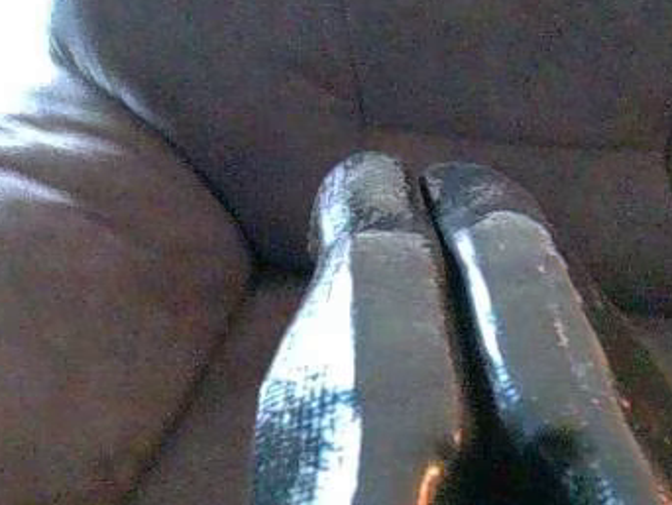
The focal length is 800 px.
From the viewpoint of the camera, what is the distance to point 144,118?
0.618m

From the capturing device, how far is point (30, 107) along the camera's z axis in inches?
24.07

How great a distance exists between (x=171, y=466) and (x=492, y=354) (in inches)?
17.93

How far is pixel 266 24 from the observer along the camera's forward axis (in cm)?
56.5

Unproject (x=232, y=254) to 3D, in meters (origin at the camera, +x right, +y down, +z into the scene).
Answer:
(-0.081, 0.000, 0.621)

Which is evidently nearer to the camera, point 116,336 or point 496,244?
point 496,244

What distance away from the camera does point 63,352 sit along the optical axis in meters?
0.464

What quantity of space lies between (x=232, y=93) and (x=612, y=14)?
0.275m

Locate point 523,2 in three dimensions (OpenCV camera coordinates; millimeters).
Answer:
(129, -172, 530)

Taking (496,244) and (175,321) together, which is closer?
(496,244)

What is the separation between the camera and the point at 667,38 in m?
0.524

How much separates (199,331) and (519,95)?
0.919 ft

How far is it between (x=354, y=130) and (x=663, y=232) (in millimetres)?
236

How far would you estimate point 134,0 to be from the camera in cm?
58.6

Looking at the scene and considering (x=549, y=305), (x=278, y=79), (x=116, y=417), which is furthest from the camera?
(x=278, y=79)

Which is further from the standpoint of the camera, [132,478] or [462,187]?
[132,478]

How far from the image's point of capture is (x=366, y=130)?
1.905 feet

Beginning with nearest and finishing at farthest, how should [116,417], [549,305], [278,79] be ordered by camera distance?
[549,305] < [116,417] < [278,79]

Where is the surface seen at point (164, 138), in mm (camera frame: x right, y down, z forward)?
(-135, -90, 616)

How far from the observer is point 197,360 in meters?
0.556

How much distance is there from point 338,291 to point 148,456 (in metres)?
0.463

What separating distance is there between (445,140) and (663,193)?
0.526 ft

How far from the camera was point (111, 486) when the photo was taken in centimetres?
46.5
